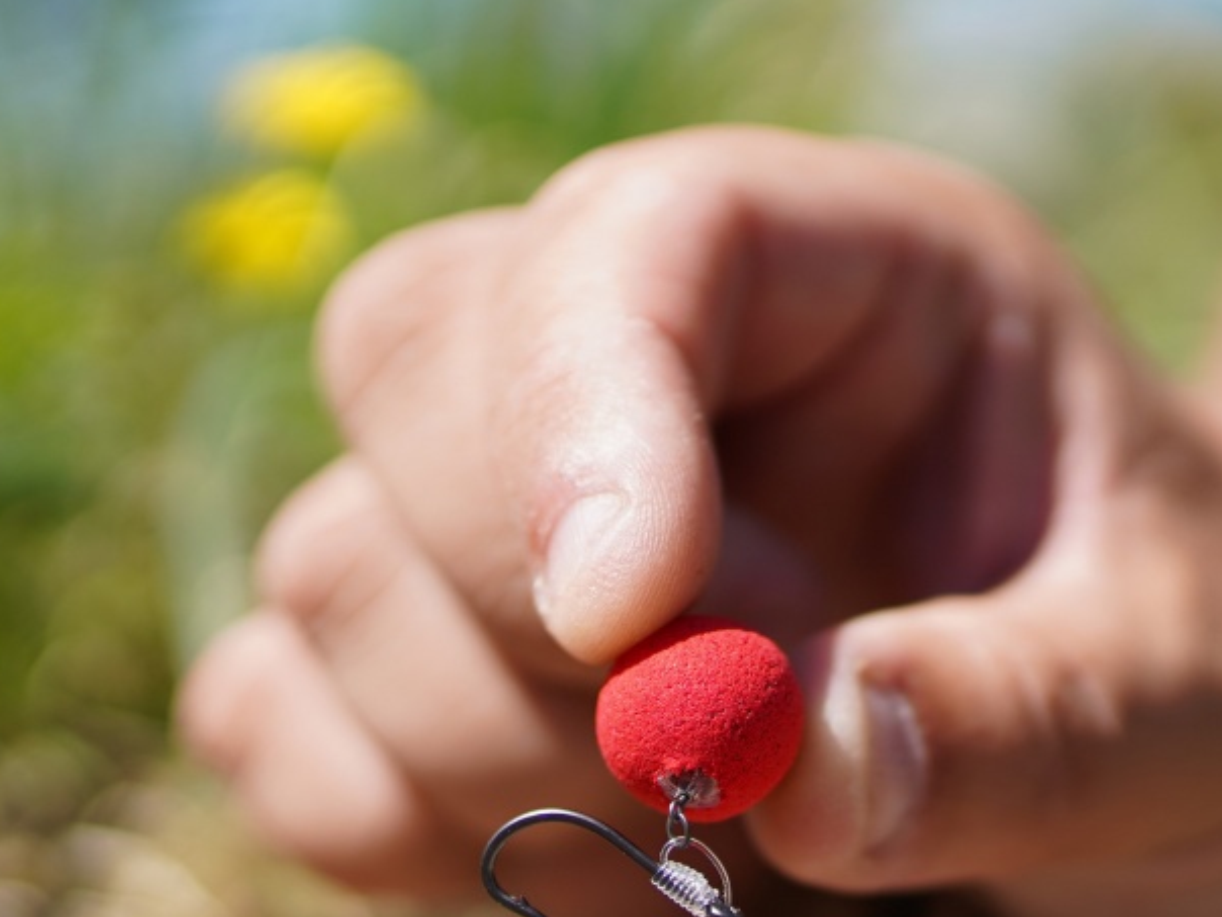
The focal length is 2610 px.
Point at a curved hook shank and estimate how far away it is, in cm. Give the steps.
Pixel: (642, 859)
Edge pixels: (482, 853), (737, 907)
Size in the image = √((737 − 482)² + (907 − 853)²) = 261 px
Real size ≈ 1.9 cm
Distance from the camera = focal length × real size ÷ size in the image = 2610 × 1.9 ÷ 261 = 19.0 cm
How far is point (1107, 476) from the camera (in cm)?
22.6
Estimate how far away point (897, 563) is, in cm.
24.4
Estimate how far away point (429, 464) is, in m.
0.212
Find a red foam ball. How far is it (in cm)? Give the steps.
Pixel: (703, 719)
Edge pixels: (593, 727), (804, 709)
Size in the image = √((804 − 593)² + (727 − 709)²) = 212 px
Real size ≈ 1.5 cm
Distance from the camera = focal length × real size ÷ size in the image = 2610 × 1.5 ÷ 212 = 18.5 cm
